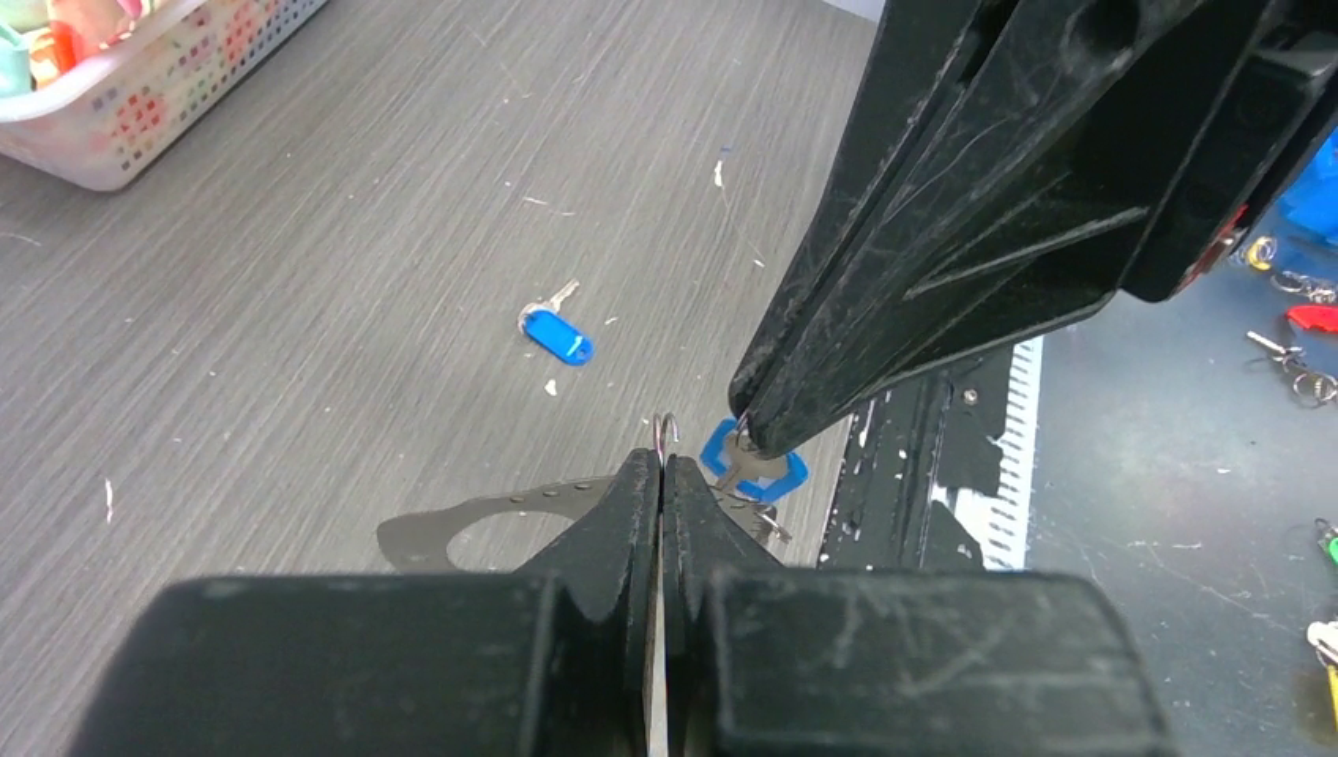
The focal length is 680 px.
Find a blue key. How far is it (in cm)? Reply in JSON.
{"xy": [559, 338], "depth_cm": 44.5}
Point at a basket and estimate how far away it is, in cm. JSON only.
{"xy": [95, 125], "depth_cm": 38.5}
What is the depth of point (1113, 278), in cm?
13.2
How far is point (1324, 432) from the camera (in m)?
0.525
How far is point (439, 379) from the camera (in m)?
0.423
